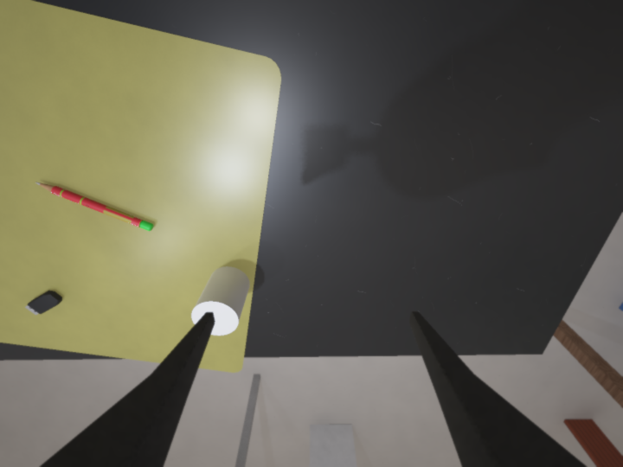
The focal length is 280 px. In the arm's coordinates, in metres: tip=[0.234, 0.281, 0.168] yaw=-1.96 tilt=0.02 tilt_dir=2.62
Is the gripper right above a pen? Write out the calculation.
Pen: at (98, 207)
Where the gripper would land: (312, 215)
Gap right in the picture ≈ -0.198 m
Gap up in the picture ≈ 0.012 m
Picture right, in the arm's axes = (cos(yaw), sin(yaw)) = (cos(-1.96), sin(-1.96)) = (-0.379, -0.925)
Picture up, in the arm's axes = (-sin(yaw), cos(yaw)) = (0.925, -0.379)
Move = gap right × picture right + gap up × picture up = -0.198 × (-0.379, -0.925) + 0.012 × (0.925, -0.379) = (0.086, 0.179) m
New position = tip + move = (0.234, 0.281) + (0.086, 0.179) = (0.320, 0.460) m
Length of the move = √(0.086² + 0.179²) = 0.199 m
Lined up (within 0.02 m)? 0.199 ≥ 0.02, so no
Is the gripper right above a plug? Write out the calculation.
Plug: at (44, 302)
Where the gripper would land: (312, 215)
Gap right in the picture ≈ -0.299 m
Gap up in the picture ≈ -0.102 m
Picture right, in the arm's axes = (cos(yaw), sin(yaw)) = (cos(-1.96), sin(-1.96)) = (-0.379, -0.925)
Picture up, in the arm's axes = (-sin(yaw), cos(yaw)) = (0.925, -0.379)
Move = gap right × picture right + gap up × picture up = -0.299 × (-0.379, -0.925) + (-0.102) × (0.925, -0.379) = (0.019, 0.315) m
New position = tip + move = (0.234, 0.281) + (0.019, 0.315) = (0.253, 0.596) m
Length of the move = √(0.019² + 0.315²) = 0.316 m
Lined up (within 0.02 m)? 0.316 ≥ 0.02, so no
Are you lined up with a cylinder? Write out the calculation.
Cylinder: at (223, 299)
Where the gripper would land: (312, 215)
Gap right in the picture ≈ -0.081 m
Gap up in the picture ≈ -0.063 m
Picture right, in the arm's axes = (cos(yaw), sin(yaw)) = (cos(-1.96), sin(-1.96)) = (-0.379, -0.925)
Picture up, in the arm's axes = (-sin(yaw), cos(yaw)) = (0.925, -0.379)
Move = gap right × picture right + gap up × picture up = -0.081 × (-0.379, -0.925) + (-0.063) × (0.925, -0.379) = (-0.028, 0.099) m
New position = tip + move = (0.234, 0.281) + (-0.028, 0.099) = (0.206, 0.380) m
Length of the move = √((-0.028)² + 0.099²) = 0.103 m
Lined up (within 0.02 m)? 0.103 ≥ 0.02, so no
